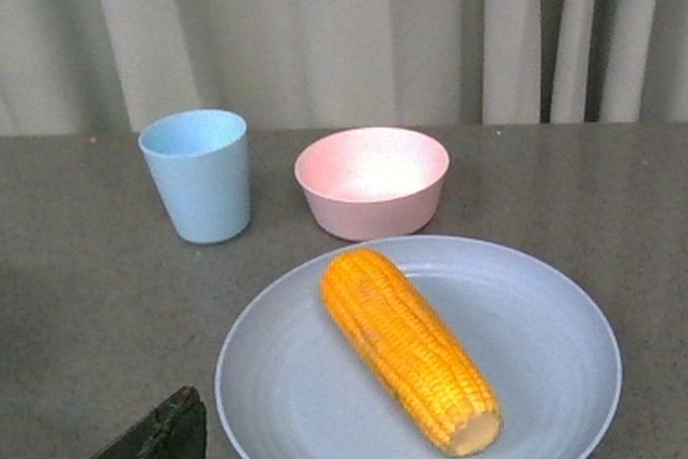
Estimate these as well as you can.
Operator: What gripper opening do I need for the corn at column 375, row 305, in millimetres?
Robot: 45 mm
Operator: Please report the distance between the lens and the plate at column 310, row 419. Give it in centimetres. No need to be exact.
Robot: 40 cm
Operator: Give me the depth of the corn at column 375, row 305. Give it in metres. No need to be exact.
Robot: 0.41 m
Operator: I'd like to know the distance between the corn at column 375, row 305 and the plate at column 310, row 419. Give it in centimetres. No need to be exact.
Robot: 7 cm
